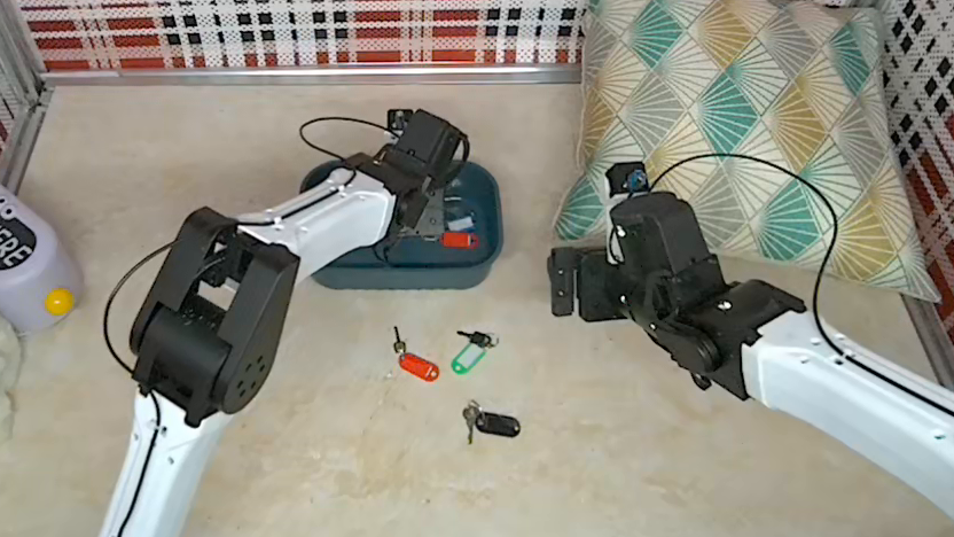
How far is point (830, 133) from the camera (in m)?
0.97
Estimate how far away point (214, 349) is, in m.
0.60
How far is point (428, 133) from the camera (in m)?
0.85
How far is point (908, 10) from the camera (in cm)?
109.9
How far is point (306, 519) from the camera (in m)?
0.84
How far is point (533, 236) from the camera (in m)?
1.06
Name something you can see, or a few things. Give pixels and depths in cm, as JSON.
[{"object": "black key with green tag", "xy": [469, 356], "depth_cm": 95.7}, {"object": "purple clock with yellow knob", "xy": [8, 253], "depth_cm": 92.2}]
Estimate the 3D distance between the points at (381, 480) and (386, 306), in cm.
20.1
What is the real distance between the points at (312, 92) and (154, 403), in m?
0.70
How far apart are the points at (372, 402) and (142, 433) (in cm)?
34.9
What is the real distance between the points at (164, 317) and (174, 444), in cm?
9.2
